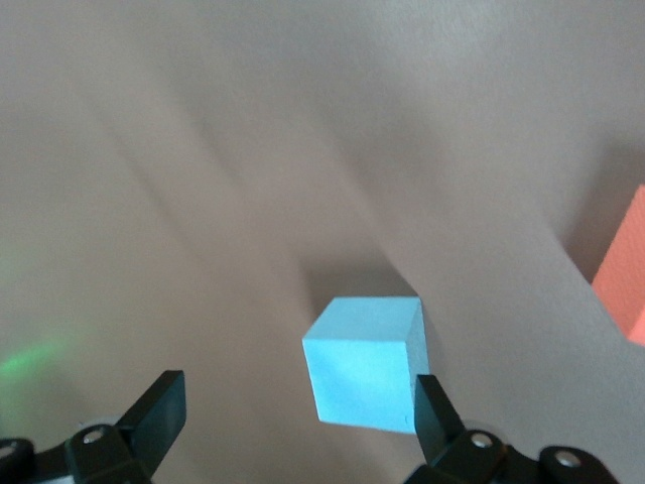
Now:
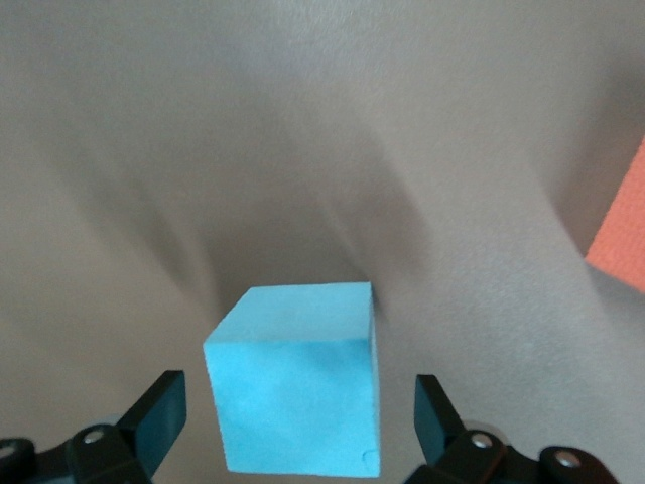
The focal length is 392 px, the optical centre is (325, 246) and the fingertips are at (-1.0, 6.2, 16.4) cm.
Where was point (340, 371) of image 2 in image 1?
[388, 362]
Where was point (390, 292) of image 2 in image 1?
[435, 304]
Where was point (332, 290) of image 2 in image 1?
[389, 303]
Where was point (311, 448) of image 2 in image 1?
[371, 410]
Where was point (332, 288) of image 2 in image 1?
[390, 301]
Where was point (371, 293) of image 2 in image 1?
[418, 306]
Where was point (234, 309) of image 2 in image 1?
[322, 314]
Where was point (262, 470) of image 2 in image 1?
[340, 421]
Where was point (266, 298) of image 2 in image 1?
[344, 307]
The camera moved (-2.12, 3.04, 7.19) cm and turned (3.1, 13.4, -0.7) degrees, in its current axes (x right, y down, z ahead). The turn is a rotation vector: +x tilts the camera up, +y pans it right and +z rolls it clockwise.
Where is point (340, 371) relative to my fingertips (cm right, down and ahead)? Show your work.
Match in image 1: (388, 362)
Lens distortion: small
With the camera's turn undone = (388, 362) rotated by (-3.1, -13.4, 0.7) degrees = (294, 385)
Parallax in x = 294 - 340 = -46 px
Pixels from centre = 294 - 325 = -31 px
Depth = (focal length · move right - pixels from centre · move ahead) / parallax = (392 · (-2.12) - (-31) · 7.19) / (-46) = (-831.04 - (-222.89)) / (-46) = -608.15 / (-46) = 13.2 cm
Right of the camera = (x - centre x) · depth / focal length = (340 - 325) · 13.2 / 392 = 0.5 cm
Down from the camera = (y - centre y) · depth / focal length = (371 - 246) · 13.2 / 392 = 4.2 cm
Offset = (right, down, depth) - fingertips = (0.5, 4.2, 13.2) - (-1.0, 6.2, 16.4) = (1.5, -2.0, -3.2) cm
Is that point where the fingertips would close? no
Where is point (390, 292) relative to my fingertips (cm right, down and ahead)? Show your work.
Match in image 1: (435, 304)
Lens distortion: small
With the camera's turn undone = (435, 304) rotated by (-3.1, -13.4, 0.7) degrees = (340, 324)
Parallax in x = 340 - 390 = -50 px
Pixels from centre = 340 - 325 = 15 px
Depth = (focal length · move right - pixels from centre · move ahead) / parallax = (392 · (-2.12) - 15 · 7.19) / (-50) = (-831.04 - 107.85) / (-50) = -938.89 / (-50) = 18.8 cm
Right of the camera = (x - centre x) · depth / focal length = (390 - 325) · 18.8 / 392 = 3.1 cm
Down from the camera = (y - centre y) · depth / focal length = (292 - 246) · 18.8 / 392 = 2.2 cm
Offset = (right, down, depth) - fingertips = (3.1, 2.2, 18.8) - (-1.0, 6.2, 16.4) = (4.1, -4.0, 2.4) cm
Is that point where the fingertips would close? no
